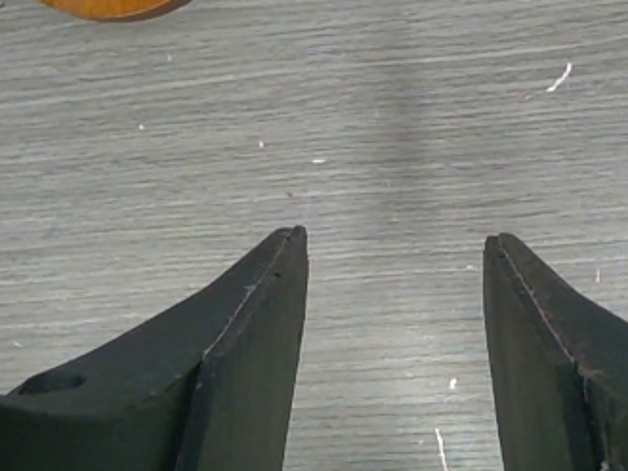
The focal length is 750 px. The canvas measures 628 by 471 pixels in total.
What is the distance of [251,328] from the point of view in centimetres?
9.9

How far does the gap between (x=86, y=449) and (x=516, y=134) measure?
21.7cm

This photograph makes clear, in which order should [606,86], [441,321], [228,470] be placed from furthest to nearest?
[441,321]
[606,86]
[228,470]

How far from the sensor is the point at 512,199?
0.822 feet

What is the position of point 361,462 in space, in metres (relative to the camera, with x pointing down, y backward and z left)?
(0.080, -0.276, -0.018)

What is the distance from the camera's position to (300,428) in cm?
28.0

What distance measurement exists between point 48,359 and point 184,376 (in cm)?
24.0

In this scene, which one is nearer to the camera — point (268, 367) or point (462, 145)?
point (268, 367)

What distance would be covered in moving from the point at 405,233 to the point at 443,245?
0.014 meters

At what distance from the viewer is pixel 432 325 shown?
263mm

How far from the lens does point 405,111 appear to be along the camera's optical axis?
255mm

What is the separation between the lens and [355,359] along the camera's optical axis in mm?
272

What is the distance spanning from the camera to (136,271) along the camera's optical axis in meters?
0.287

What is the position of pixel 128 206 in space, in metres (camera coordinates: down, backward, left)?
(-0.011, -0.284, 0.067)

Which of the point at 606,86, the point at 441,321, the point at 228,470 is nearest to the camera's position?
the point at 228,470

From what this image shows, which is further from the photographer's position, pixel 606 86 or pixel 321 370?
pixel 321 370

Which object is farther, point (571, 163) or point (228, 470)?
point (571, 163)

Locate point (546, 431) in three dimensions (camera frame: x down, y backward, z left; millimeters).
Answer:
(21, -82, -26)

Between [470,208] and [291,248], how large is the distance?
0.135m

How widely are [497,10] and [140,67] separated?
13.0 cm

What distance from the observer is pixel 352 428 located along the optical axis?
27.6 centimetres

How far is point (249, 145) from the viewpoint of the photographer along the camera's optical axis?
0.887 ft

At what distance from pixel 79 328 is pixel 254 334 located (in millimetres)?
210
